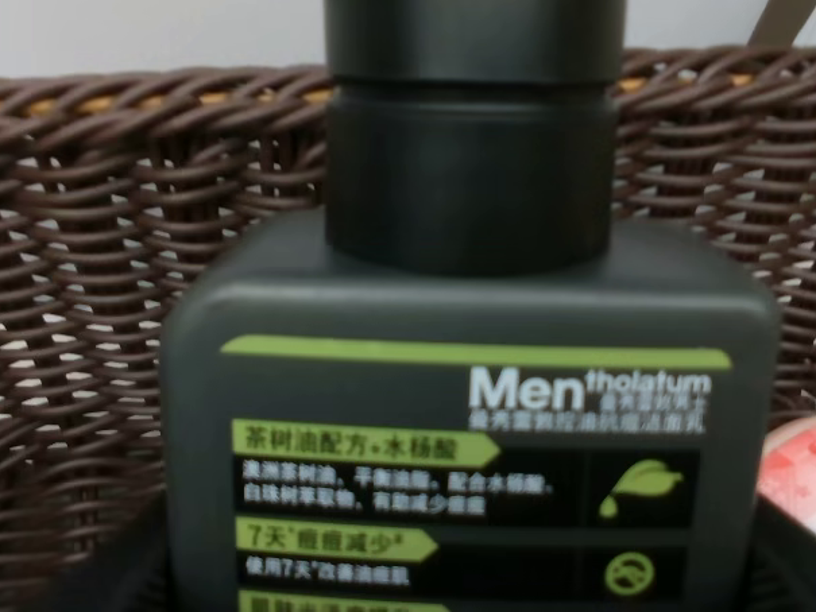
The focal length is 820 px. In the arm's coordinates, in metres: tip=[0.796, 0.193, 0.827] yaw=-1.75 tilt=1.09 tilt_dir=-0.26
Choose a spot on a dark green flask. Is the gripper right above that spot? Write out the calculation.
Dark green flask: pixel (467, 411)
Going straight down, the gripper lands at: (448, 490)
Gap right in the picture ≈ -0.007 m (measured in the arm's xy plane; from this camera angle, the point appears right of the landing spot)
Gap up in the picture ≈ -0.018 m (measured in the arm's xy plane; from this camera angle, the point appears above the landing spot)
Picture right, in the arm's axes = (cos(yaw), sin(yaw)) = (cos(-1.75), sin(-1.75)) = (-0.178, -0.984)
Picture up, in the arm's axes = (-sin(yaw), cos(yaw)) = (0.984, -0.178)
Move = gap right × picture right + gap up × picture up = -0.007 × (-0.178, -0.984) + (-0.018) × (0.984, -0.178) = (-0.016, 0.010) m
New position = tip + move = (0.796, 0.193) + (-0.016, 0.010) = (0.780, 0.203) m
Distance to move = √((-0.016)² + 0.010²) = 0.019 m
Lined up (within 0.02 m)? 0.019 < 0.02, so yes
